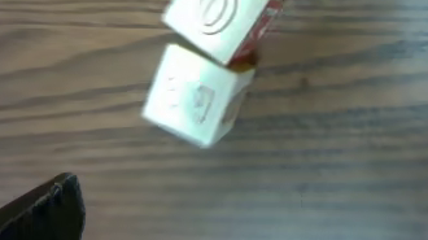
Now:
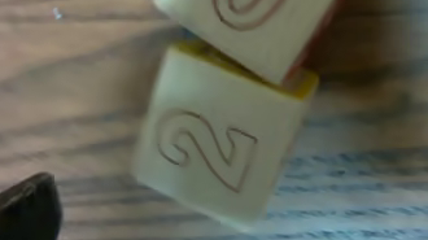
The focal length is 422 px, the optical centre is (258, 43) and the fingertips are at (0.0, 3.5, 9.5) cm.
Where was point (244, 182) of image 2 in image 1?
[206, 116]
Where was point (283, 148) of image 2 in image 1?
[228, 98]
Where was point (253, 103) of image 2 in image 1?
[213, 74]
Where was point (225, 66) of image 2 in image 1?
[199, 55]
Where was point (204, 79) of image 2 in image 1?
[188, 62]
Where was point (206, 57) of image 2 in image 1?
[189, 50]
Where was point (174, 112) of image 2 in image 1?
[169, 79]
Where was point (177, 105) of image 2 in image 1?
[171, 75]
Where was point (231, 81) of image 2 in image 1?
[202, 63]
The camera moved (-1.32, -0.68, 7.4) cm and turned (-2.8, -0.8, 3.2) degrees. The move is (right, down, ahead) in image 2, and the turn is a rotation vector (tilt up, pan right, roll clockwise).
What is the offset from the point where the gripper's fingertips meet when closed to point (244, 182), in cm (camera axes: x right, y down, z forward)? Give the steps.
In image 1: (206, 116)
Lens distortion: small
With the camera's turn undone = (206, 116) rotated by (2.8, 0.8, -3.2) degrees = (216, 97)
Disparity in y = 97 - 182 = -85 px
Pixels from centre = 97 - 43 = 54 px
Depth = (focal length * move down - pixels from centre * move ahead) / disparity = (422 * (-0.68) - 54 * 7.4) / (-85) = (-286.96 - 399.6) / (-85) = -686.56 / (-85) = 8.1 cm
Right of the camera = (x - centre x) * depth / focal length = (244 - 258) * 8.1 / 422 = -0.3 cm
Down from the camera = (y - centre y) * depth / focal length = (182 - 43) * 8.1 / 422 = 2.7 cm
From the fingertips = (right, down, depth) - fingertips = (-0.3, 2.7, 8.1) - (0.0, 3.5, 9.5) = (-0.3, -0.8, -1.4) cm
Would the fingertips close on that exact spot? maybe
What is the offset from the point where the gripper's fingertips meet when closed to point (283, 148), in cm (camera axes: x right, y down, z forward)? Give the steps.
In image 1: (228, 98)
Lens distortion: small
With the camera's turn undone = (228, 98) rotated by (2.8, 0.8, -3.2) degrees = (237, 79)
Disparity in y = 79 - 148 = -69 px
Pixels from centre = 79 - 43 = 36 px
Depth = (focal length * move down - pixels from centre * move ahead) / disparity = (422 * (-0.68) - 36 * 7.4) / (-69) = (-286.96 - 266.4) / (-69) = -553.36 / (-69) = 8.0 cm
Right of the camera = (x - centre x) * depth / focal length = (283 - 258) * 8.0 / 422 = 0.5 cm
Down from the camera = (y - centre y) * depth / focal length = (148 - 43) * 8.0 / 422 = 2.0 cm
From the fingertips = (right, down, depth) - fingertips = (0.5, 2.0, 8.0) - (0.0, 3.5, 9.5) = (0.5, -1.5, -1.5) cm
Would the fingertips close on that exact spot? no
